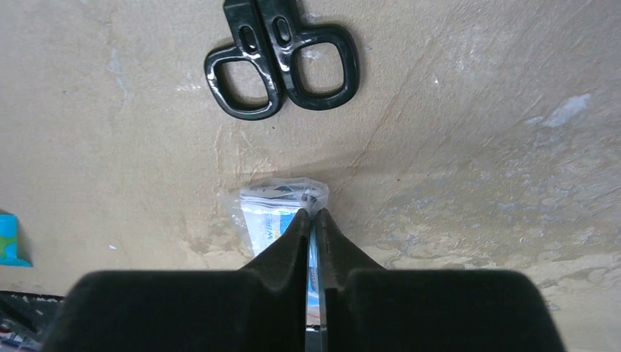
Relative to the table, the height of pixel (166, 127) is 0.00m.
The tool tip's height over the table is 0.02m.
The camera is 0.12m above the table.
